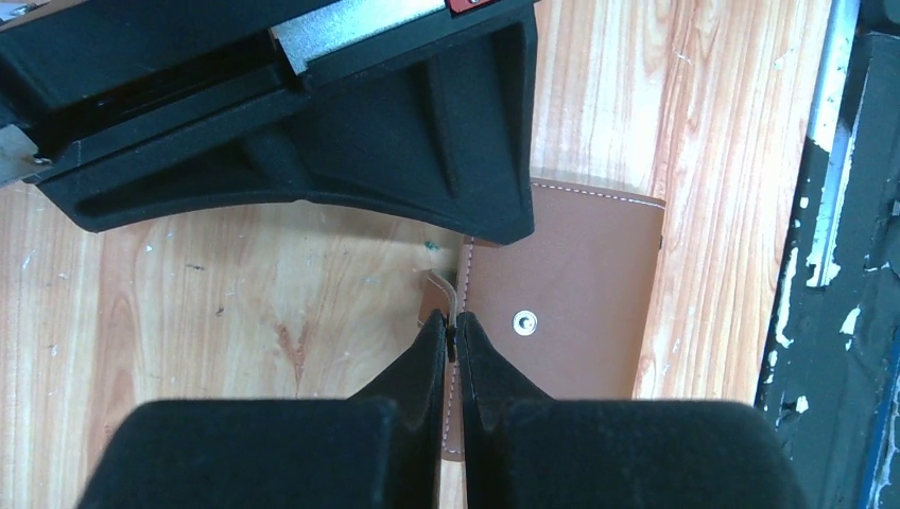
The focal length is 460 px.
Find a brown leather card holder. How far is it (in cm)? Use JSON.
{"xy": [554, 291], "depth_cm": 17.0}
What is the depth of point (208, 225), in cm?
16.7
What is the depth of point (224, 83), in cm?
7.9
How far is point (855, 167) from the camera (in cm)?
20.2
